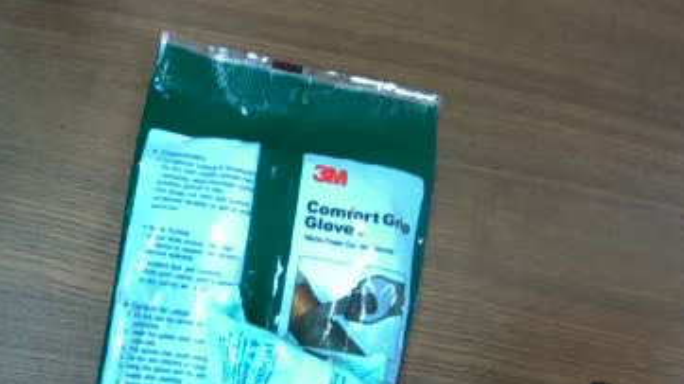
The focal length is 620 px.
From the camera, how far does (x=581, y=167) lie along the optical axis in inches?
13.02

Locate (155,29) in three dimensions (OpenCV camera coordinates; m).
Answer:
(-0.089, -0.077, 0.284)

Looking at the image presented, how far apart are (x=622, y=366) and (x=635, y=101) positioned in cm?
13.8

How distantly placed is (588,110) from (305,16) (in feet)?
0.51

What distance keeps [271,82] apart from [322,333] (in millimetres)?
117

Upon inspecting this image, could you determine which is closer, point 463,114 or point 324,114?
point 324,114

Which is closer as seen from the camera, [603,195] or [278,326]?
[278,326]

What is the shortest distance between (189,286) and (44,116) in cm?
10.2

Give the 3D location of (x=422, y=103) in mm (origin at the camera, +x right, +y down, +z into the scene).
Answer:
(38, -44, 311)

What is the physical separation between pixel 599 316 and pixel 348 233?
0.14 meters

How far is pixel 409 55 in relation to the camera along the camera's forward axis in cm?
31.7

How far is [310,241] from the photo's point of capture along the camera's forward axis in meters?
0.27

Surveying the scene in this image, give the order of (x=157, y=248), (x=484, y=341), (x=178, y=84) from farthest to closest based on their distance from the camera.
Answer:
(x=484, y=341), (x=178, y=84), (x=157, y=248)

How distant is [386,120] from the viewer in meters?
0.30

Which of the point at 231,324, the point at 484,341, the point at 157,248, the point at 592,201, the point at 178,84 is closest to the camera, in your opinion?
the point at 231,324

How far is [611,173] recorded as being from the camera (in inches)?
13.19

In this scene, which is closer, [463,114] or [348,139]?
[348,139]

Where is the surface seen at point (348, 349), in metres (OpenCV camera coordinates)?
(0.002, 0.067, 0.263)

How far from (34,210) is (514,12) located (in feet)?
0.85

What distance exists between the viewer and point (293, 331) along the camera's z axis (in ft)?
0.86

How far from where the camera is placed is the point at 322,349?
26.2 cm

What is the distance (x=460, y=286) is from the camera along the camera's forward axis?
301 mm

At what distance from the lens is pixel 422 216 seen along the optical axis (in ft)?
0.96
